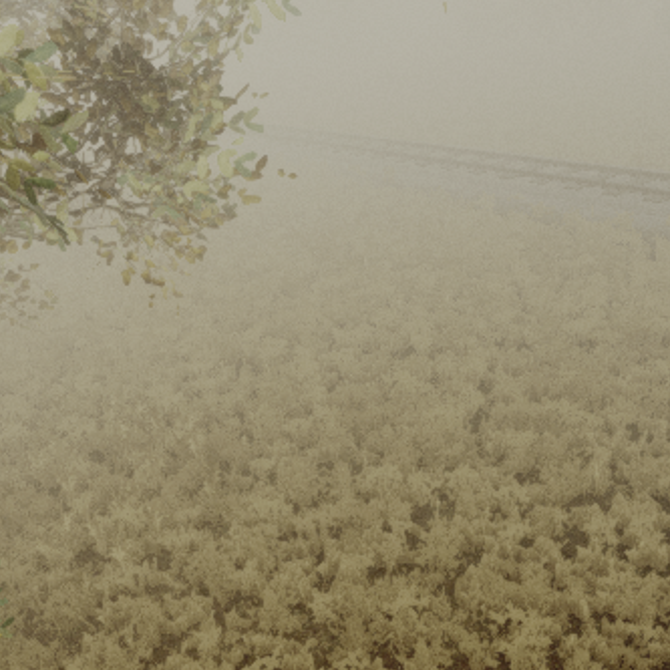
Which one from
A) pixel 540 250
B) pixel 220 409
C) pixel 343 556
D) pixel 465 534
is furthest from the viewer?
pixel 540 250

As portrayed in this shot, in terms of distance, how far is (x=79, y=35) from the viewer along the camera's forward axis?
5.34 m

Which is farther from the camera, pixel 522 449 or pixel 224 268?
pixel 224 268

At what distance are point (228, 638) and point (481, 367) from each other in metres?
6.97

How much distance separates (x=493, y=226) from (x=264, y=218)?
7261 millimetres

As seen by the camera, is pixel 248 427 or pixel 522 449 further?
pixel 248 427

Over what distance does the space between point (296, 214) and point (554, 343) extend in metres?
12.1

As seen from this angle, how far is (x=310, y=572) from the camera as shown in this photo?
8.32m

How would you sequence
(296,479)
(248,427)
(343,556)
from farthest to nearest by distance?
(248,427) → (296,479) → (343,556)

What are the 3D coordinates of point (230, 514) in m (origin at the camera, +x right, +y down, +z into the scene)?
(-1.53, 2.62, 8.99)

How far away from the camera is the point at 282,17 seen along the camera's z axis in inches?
207

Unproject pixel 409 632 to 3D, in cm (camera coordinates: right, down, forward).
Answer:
(86, 347, 718)

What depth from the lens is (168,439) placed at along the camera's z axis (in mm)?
10634

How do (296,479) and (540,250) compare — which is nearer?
(296,479)

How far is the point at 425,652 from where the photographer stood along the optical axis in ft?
22.0

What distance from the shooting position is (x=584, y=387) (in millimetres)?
11393

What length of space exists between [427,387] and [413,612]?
5.28 meters

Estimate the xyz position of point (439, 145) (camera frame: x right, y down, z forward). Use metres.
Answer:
(3.94, -7.18, 27.03)

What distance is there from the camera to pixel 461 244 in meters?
18.7
